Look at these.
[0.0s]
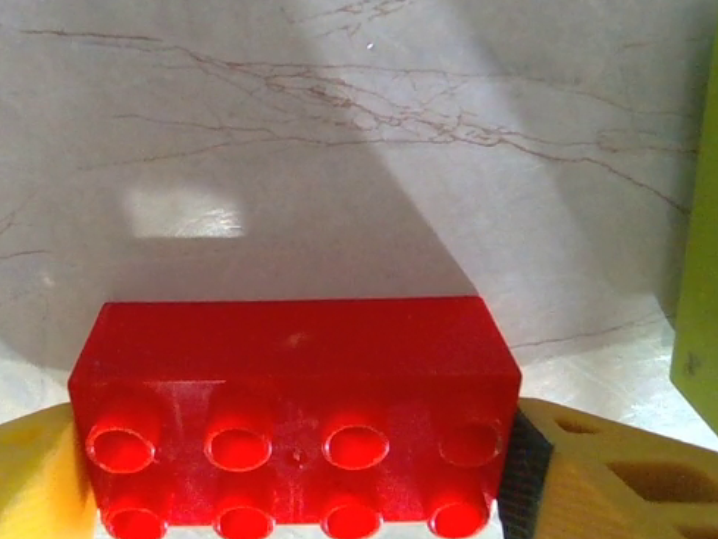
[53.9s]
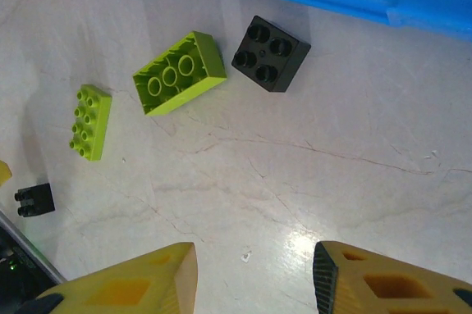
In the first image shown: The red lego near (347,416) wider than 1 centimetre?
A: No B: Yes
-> B
